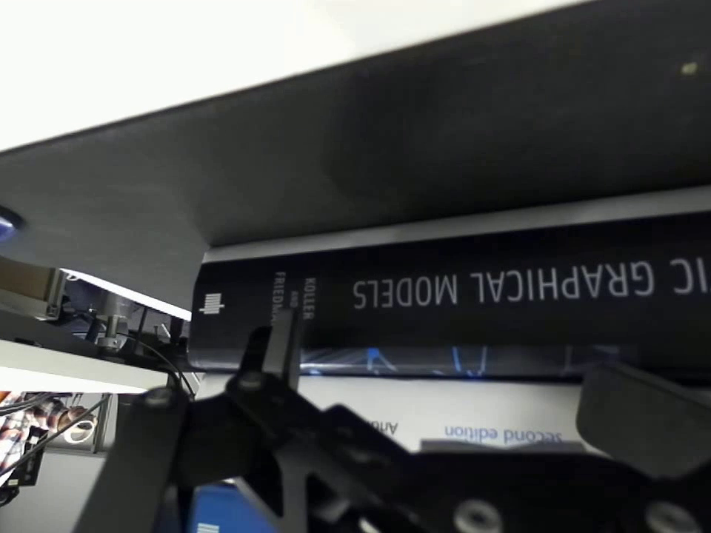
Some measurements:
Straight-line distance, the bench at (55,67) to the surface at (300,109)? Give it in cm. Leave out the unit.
5.1

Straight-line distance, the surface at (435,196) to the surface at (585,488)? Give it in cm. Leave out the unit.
8.7

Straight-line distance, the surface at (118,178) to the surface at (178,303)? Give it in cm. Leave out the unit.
14.5

